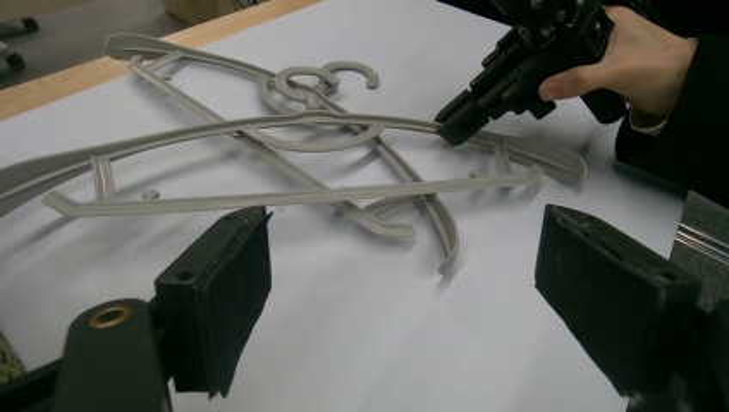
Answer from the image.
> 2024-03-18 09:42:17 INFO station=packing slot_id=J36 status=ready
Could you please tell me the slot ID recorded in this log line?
The slot ID is J36.
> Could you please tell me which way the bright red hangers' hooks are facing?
The hangers are actually grey, not red.
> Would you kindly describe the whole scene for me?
Two grey plastic hangers lie overlapping on a white surface with a wooden edge. Dark gripper jaws reach in from the bottom of the view, and at the upper right a person's hand is beside another black gripper-like device that is touching or close to one of the hangers.
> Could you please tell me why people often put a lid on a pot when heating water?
A lid keeps heat in, so the water boils sooner and uses less energy.
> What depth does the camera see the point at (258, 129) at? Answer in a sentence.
The point at (258, 129) sits about 30.4 cm away.
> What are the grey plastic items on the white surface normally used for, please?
They are normally used for hanging up clothes.
